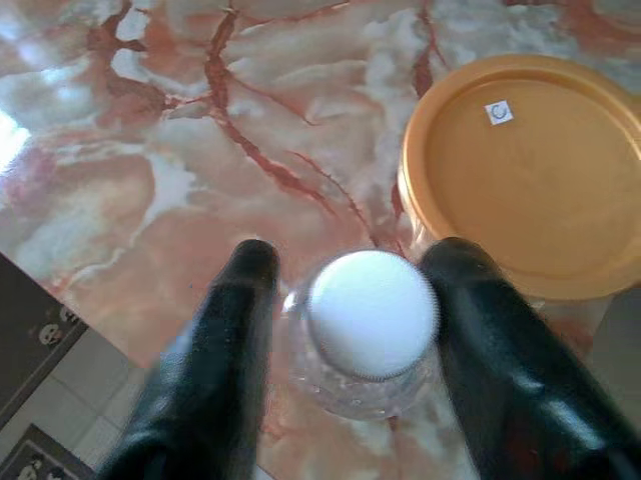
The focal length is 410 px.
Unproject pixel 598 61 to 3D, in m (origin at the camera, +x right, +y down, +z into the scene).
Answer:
(0.189, -0.124, 0.283)

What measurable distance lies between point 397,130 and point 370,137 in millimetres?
18

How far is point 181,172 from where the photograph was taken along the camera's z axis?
9.99 inches

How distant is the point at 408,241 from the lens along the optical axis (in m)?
0.24

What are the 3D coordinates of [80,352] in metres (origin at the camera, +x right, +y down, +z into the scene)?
(-0.546, 0.252, 0.913)

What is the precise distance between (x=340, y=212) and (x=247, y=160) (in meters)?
0.07

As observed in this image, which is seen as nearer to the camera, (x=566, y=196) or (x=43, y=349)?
(x=566, y=196)

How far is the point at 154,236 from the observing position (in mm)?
240

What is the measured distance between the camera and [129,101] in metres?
0.27

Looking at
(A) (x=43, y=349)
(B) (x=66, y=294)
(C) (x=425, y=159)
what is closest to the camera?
(C) (x=425, y=159)

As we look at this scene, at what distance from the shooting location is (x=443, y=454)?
202mm

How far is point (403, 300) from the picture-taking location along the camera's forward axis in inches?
3.34

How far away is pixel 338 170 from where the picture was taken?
253 millimetres

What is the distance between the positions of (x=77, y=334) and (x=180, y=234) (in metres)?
0.86

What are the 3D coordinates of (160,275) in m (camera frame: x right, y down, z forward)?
(-0.093, 0.020, 0.232)

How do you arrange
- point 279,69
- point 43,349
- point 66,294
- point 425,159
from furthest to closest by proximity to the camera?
point 43,349, point 279,69, point 66,294, point 425,159

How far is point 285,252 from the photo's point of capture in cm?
23.6

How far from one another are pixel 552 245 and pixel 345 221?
0.11m

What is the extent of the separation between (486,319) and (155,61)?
0.959 ft

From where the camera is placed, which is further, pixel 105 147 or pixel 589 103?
pixel 105 147

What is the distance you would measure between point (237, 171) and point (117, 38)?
144 millimetres

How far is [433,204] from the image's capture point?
0.18 m

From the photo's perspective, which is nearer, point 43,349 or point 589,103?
point 589,103
